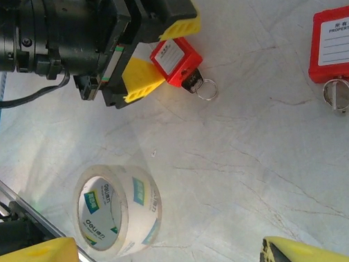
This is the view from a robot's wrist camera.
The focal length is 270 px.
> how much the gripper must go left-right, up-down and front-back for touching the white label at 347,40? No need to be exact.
right 12cm / up 6cm / forward 12cm
